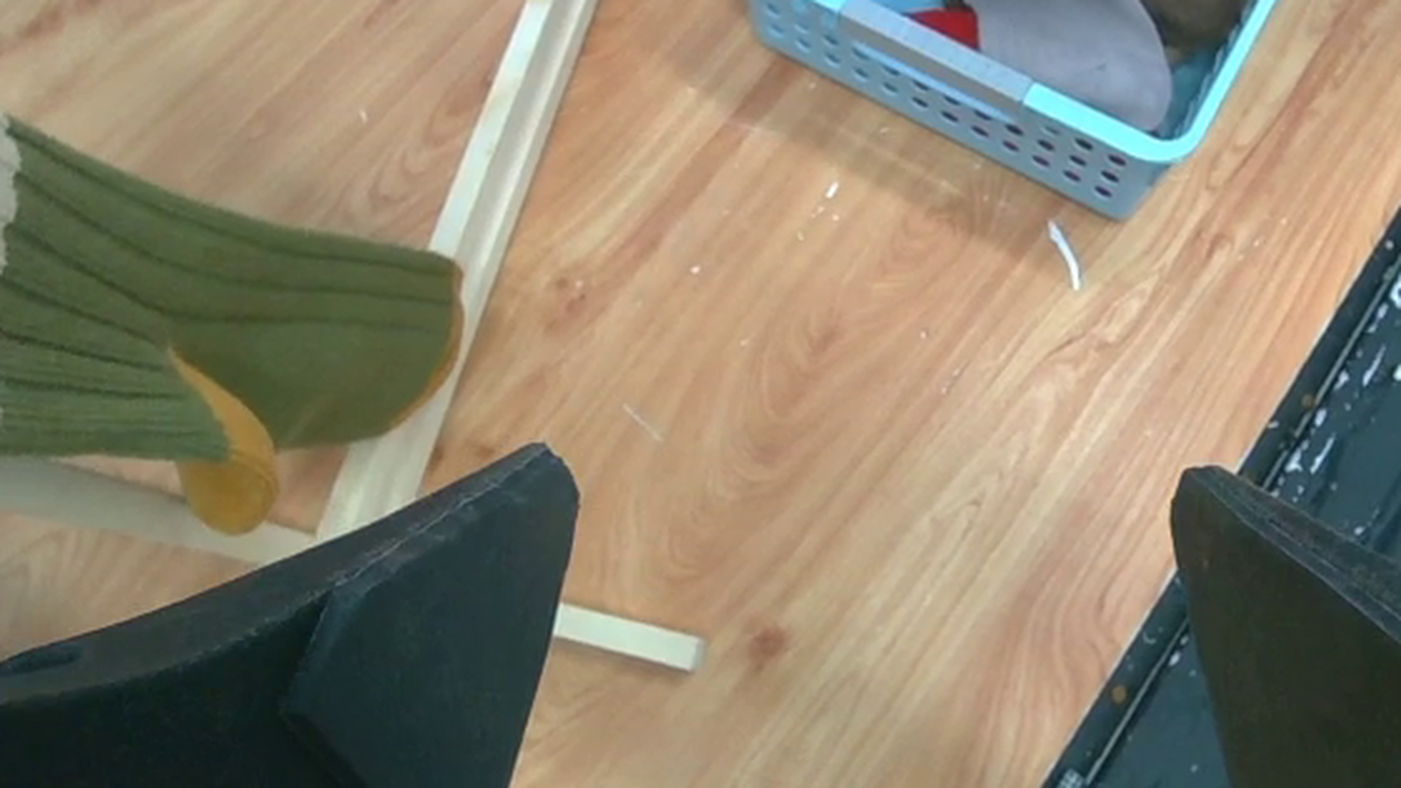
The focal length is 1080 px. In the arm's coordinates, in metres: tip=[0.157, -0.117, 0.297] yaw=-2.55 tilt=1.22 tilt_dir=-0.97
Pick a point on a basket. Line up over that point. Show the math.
Basket: pixel (959, 96)
Where the gripper would land: (871, 639)
Gap right in the picture ≈ 0.032 m
Gap up in the picture ≈ 0.215 m
Picture right, in the arm's axes = (cos(yaw), sin(yaw)) = (cos(-2.55), sin(-2.55)) = (-0.830, -0.558)
Picture up, in the arm's axes = (-sin(yaw), cos(yaw)) = (0.558, -0.830)
Move = gap right × picture right + gap up × picture up = 0.032 × (-0.830, -0.558) + 0.215 × (0.558, -0.830) = (0.093, -0.196) m
Goal = tip + move = (0.157, -0.117) + (0.093, -0.196) = (0.250, -0.313) m
Distance to move = √(0.093² + (-0.196)²) = 0.217 m
Lined up already (within 0.02 m)? 0.217 ≥ 0.02, so no
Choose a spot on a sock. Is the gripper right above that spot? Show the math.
Sock: pixel (46, 313)
Where the gripper would land: (871, 639)
Gap right in the picture ≈ -0.171 m
Gap up in the picture ≈ 0.044 m
Picture right, in the arm's axes = (cos(yaw), sin(yaw)) = (cos(-2.55), sin(-2.55)) = (-0.830, -0.558)
Picture up, in the arm's axes = (-sin(yaw), cos(yaw)) = (0.558, -0.830)
Move = gap right × picture right + gap up × picture up = -0.171 × (-0.830, -0.558) + 0.044 × (0.558, -0.830) = (0.166, 0.059) m
Goal = tip + move = (0.157, -0.117) + (0.166, 0.059) = (0.323, -0.058) m
Distance to move = √(0.166² + 0.059²) = 0.176 m
Lined up (within 0.02 m)? 0.176 ≥ 0.02, so no
